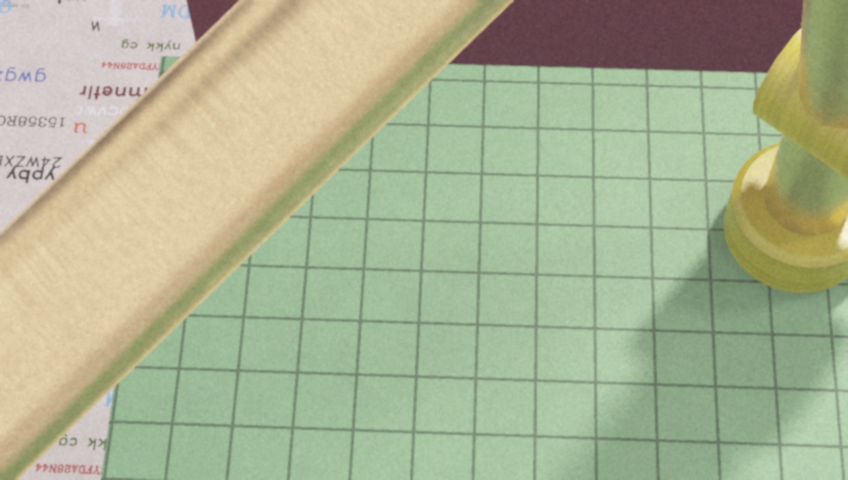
<question>Camera distance of the spot at pixel <141, 297>? [inches] No need to be exact. Format: JSON</question>
<answer>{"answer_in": 14}</answer>
<question>The spot at pixel <686, 28> — depth? [inches] No need to be exact. Format: JSON</question>
<answer>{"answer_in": 41}</answer>
<question>Check whether the distance from the camera to the spot at pixel <795, 258> exceeds 43 inches. Format: JSON</question>
<answer>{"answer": false}</answer>
<question>distance camera the spot at pixel <30, 278>
[inches] No need to be exact. Format: JSON</question>
<answer>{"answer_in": 14}</answer>
